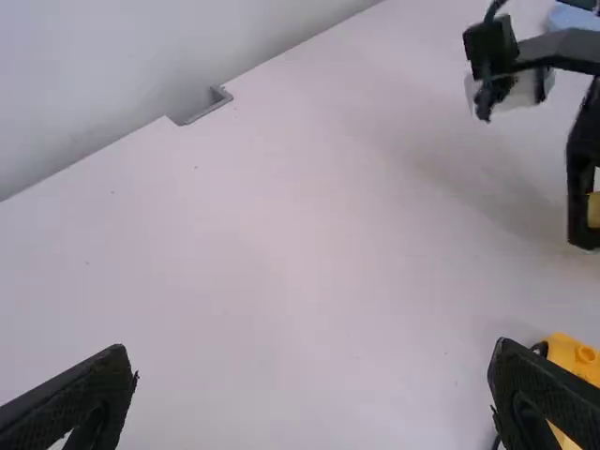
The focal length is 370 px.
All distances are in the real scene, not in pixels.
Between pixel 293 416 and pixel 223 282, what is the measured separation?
0.099m

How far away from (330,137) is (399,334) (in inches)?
7.58

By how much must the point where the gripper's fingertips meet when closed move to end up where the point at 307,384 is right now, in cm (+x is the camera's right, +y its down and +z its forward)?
(-0.1, 5.7, 12.0)

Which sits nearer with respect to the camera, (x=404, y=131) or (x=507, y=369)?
(x=507, y=369)

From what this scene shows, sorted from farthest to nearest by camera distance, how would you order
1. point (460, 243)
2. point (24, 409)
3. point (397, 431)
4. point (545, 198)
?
point (545, 198) → point (460, 243) → point (397, 431) → point (24, 409)

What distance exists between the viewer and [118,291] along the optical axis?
0.835 ft

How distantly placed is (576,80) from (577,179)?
10.32 inches

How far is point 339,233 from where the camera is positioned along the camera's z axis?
27.8cm

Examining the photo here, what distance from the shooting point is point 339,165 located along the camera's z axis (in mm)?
320

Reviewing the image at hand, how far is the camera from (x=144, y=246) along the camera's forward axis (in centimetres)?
27.7

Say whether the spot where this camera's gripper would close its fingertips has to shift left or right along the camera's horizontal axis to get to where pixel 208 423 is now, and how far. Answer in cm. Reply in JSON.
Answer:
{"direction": "left", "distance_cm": 5.6}

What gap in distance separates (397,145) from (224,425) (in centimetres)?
26.0

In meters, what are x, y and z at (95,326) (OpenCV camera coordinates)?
(-0.140, 0.065, 0.239)

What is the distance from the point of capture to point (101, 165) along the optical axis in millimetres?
331

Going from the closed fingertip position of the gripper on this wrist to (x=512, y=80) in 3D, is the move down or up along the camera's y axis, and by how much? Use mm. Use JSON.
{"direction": "up", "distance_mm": 118}

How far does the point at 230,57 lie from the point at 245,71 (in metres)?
0.029

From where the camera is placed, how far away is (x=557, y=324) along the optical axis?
0.231 metres

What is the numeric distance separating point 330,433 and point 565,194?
25.9cm

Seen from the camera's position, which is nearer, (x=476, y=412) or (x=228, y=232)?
(x=476, y=412)

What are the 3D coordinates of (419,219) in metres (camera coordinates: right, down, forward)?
(0.086, -0.007, 0.283)

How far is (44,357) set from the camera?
228 millimetres

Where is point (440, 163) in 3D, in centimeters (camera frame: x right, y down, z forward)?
(11.5, -5.7, 31.8)

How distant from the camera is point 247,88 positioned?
15.53 inches

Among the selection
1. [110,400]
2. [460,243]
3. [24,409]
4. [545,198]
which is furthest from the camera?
[545,198]

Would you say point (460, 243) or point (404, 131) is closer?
point (460, 243)

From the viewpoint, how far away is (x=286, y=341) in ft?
0.756

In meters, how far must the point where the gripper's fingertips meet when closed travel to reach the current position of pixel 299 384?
0.133
